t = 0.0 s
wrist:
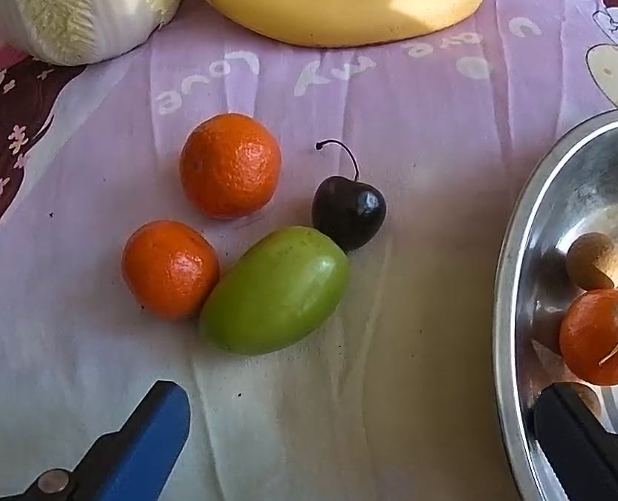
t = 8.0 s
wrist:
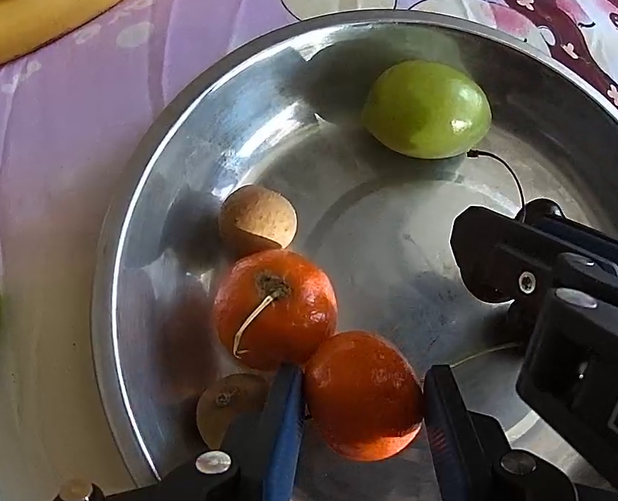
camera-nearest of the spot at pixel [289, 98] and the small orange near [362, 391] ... The small orange near [362, 391]
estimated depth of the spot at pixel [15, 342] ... 14.0 centimetres
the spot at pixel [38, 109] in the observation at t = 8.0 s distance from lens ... 16.8 centimetres
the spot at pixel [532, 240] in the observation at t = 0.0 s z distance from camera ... 14.8 centimetres
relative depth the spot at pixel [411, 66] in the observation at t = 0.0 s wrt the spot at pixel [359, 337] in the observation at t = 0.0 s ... 4.6 centimetres
